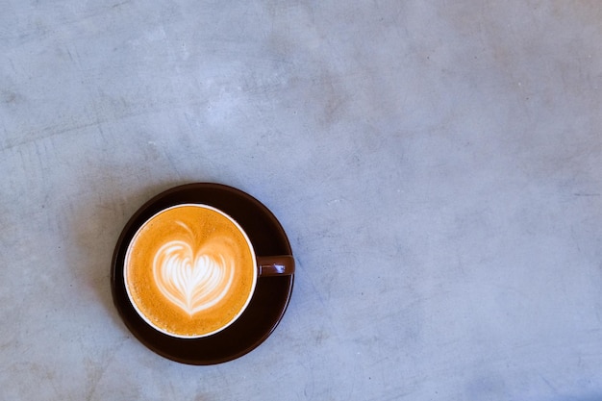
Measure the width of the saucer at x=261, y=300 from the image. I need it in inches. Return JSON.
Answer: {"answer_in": 5.6}
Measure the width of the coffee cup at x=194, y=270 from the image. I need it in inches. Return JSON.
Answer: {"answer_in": 4.0}
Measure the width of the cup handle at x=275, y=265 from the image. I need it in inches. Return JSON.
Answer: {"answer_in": 0.6}
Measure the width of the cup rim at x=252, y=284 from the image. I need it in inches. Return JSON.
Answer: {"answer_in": 4.0}
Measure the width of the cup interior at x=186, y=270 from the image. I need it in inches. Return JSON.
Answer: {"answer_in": 4.0}
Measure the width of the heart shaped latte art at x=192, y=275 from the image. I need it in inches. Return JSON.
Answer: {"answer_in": 2.4}
